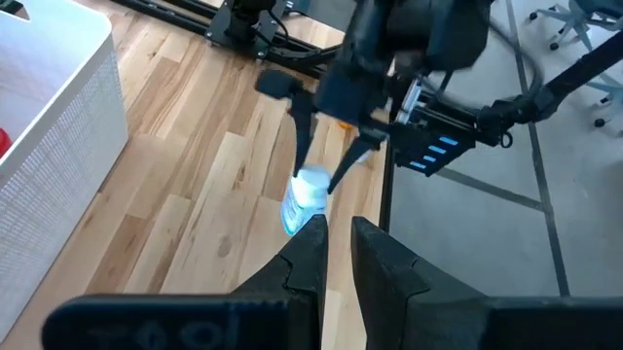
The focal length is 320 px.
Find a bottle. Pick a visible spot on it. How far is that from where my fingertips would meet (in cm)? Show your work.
Where the fingertips would meet: at (342, 232), depth: about 11.0 cm
Bottle: at (306, 200), depth: about 35.5 cm
Forward = object depth - fingertip depth = 35.5 - 11.0 = 24.5 cm
Right of the fingertips: about -1.8 cm
Down from the fingertips: about 0.7 cm
Total distance = sqrt(forward^2 + right^2 + down^2) = sqrt(24.5^2 + (-1.8)^2 + 0.7^2) = 24.6 cm
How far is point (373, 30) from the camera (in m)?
0.30
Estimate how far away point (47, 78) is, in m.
0.46
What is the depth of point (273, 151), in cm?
58.8
